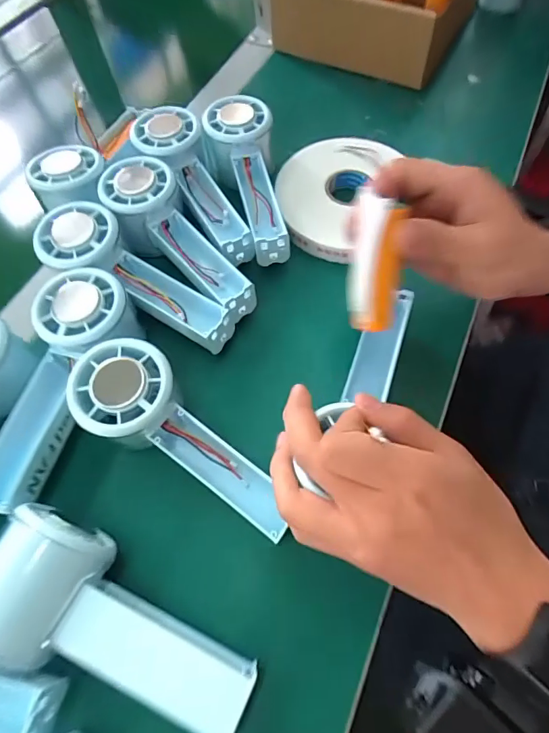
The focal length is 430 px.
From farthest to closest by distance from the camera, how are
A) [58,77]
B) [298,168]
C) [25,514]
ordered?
[58,77], [298,168], [25,514]

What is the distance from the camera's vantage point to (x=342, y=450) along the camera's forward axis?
19.5 centimetres

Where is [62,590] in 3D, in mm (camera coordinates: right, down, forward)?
(-105, 109, 229)

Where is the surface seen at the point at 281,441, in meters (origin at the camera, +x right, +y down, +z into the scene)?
(0.005, 0.040, 0.247)

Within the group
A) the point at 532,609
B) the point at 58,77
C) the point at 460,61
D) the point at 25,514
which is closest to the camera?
the point at 532,609

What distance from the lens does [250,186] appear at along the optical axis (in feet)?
1.154

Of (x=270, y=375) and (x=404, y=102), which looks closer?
(x=270, y=375)

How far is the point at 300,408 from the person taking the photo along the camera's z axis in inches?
9.12

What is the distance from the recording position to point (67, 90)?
7.003 ft

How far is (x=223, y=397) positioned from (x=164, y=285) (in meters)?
0.095

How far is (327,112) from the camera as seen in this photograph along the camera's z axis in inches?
16.49

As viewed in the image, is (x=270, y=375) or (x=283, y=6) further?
(x=283, y=6)

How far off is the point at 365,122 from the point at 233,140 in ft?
0.546

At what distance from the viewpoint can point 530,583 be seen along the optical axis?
196 mm

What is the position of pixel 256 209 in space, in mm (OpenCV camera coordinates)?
(-14, -129, 343)

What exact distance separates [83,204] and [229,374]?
6.39 inches

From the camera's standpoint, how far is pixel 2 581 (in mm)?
223

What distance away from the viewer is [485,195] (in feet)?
0.739

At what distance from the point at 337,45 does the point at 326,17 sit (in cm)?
4.4

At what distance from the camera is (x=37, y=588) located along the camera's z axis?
0.226m

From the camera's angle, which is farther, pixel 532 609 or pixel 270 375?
pixel 270 375

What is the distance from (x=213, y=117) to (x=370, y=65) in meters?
0.273

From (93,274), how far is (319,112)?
0.290m
